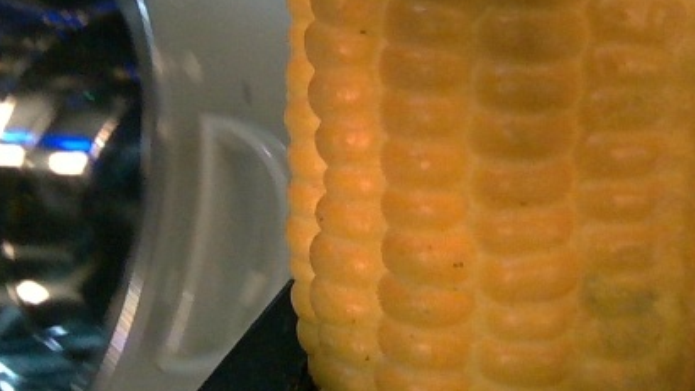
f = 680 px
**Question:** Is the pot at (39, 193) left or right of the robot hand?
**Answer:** left

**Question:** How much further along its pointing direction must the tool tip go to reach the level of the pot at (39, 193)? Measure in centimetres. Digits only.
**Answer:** 18

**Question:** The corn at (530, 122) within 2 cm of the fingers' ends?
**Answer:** No

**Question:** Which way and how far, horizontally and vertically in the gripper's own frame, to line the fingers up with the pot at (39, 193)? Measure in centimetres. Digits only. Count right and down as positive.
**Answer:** (-20, 13)

